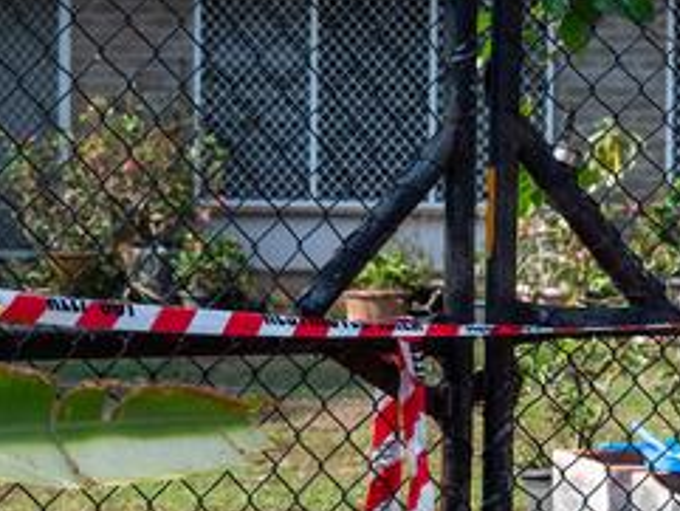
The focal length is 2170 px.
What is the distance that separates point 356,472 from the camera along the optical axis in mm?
8613

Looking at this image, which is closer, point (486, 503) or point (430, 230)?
point (486, 503)

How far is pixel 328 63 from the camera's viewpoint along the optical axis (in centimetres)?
1326

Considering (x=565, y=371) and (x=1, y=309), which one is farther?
(x=565, y=371)

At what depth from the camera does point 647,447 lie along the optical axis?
7178 millimetres

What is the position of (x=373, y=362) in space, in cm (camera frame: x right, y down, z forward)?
(5, 16, 330)

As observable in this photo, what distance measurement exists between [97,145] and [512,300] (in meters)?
10.3

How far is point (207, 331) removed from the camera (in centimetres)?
312

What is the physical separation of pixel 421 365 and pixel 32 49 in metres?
12.1

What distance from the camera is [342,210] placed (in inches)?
565

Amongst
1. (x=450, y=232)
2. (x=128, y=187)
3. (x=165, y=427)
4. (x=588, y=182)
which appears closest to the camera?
(x=165, y=427)

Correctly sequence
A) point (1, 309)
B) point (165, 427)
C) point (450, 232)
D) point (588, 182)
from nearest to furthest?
point (165, 427)
point (1, 309)
point (450, 232)
point (588, 182)

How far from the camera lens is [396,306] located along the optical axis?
1241 cm

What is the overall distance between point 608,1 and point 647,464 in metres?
3.22

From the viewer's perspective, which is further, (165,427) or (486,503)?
(486,503)

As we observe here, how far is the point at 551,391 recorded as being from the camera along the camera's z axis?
7921 mm

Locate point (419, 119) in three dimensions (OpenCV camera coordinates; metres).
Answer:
(0.46, -0.78, 12.54)

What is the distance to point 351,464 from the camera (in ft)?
29.0

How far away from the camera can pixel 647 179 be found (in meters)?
14.0

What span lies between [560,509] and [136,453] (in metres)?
5.37

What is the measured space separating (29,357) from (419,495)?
2.00 feet

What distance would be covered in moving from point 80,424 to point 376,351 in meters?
1.17

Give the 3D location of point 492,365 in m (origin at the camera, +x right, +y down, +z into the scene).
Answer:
(0.24, 0.17, 3.41)
